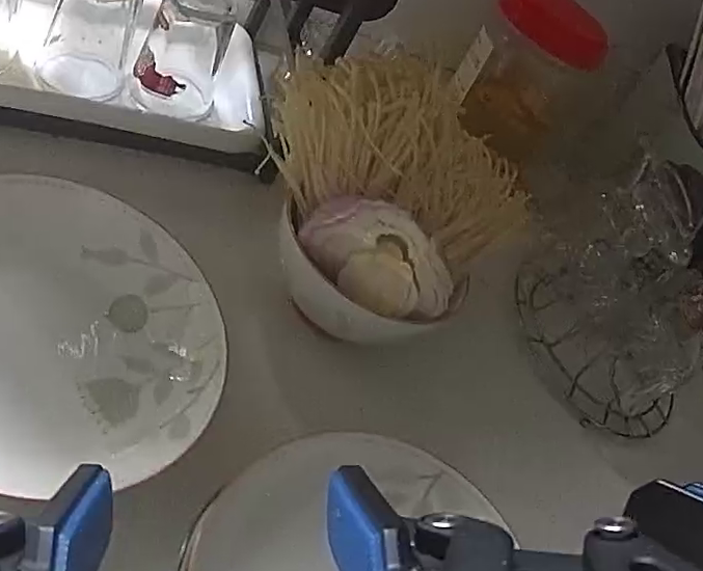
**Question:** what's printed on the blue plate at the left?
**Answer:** the plate at the left is white rather than blue, and it has a pale grey-green plant pattern.

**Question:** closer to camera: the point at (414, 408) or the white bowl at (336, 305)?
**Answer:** The white bowl at (336, 305).

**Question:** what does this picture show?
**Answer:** a light counter seen from a gripper with blue tips, with patterned plates, a bowl holding thin pale strands and a pinkish-white layered piece, a jar, a wire basket and some clear glasses on a tray.

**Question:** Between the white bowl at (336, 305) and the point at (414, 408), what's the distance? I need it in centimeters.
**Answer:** 10.0 cm.

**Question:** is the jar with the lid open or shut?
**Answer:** shut

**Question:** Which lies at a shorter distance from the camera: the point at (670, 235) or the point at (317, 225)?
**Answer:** The point at (317, 225).

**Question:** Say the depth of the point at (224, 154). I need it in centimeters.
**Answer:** 51.0 cm.

